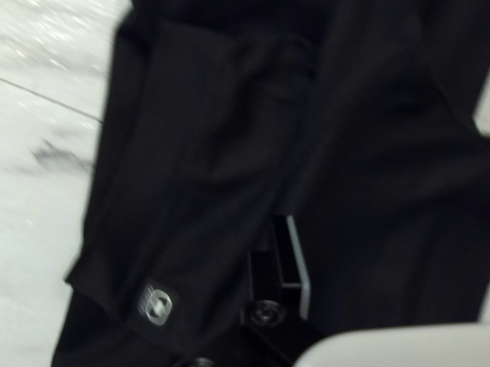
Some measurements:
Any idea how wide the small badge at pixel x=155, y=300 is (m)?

I'd estimate 0.018 m.

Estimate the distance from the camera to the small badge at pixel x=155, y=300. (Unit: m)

0.247 m or so.

